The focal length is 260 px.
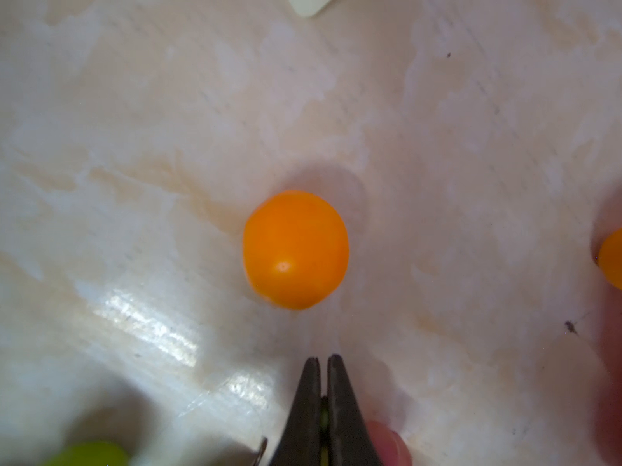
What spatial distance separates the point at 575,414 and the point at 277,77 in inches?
8.72

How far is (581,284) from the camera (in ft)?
0.417

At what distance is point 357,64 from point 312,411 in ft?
0.338

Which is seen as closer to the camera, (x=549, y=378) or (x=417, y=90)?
(x=417, y=90)

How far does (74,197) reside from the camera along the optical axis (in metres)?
0.084

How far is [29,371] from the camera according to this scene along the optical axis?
0.297ft

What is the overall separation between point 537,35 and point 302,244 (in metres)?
0.128

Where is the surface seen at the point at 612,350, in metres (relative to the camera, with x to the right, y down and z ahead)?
(0.169, 0.061, 0.139)

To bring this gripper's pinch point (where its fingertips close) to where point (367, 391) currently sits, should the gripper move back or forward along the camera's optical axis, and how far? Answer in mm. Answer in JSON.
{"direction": "forward", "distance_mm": 19}

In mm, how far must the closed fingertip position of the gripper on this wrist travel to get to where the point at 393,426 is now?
55

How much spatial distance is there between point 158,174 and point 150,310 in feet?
0.142

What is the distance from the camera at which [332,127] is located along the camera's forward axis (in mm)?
93

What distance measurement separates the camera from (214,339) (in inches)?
3.91

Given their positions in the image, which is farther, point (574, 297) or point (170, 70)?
point (574, 297)

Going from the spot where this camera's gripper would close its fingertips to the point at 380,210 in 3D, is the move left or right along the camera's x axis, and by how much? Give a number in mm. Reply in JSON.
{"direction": "right", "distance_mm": 23}

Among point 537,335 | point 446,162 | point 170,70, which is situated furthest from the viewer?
point 537,335

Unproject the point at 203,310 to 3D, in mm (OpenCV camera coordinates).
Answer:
(-38, 26, 97)

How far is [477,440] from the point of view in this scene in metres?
0.132

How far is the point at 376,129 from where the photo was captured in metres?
0.095

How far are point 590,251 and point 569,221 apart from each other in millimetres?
22

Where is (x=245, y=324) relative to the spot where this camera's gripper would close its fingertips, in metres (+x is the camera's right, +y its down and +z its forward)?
(-0.028, -0.015, 0.004)

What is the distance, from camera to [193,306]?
0.096 meters

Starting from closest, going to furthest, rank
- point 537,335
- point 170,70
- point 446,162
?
point 170,70 → point 446,162 → point 537,335

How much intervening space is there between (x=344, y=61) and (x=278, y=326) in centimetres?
9.4

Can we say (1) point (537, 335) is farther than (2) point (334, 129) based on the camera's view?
Yes

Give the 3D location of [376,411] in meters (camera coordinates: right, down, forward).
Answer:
(0.029, 0.074, 0.118)

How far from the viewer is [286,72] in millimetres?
87
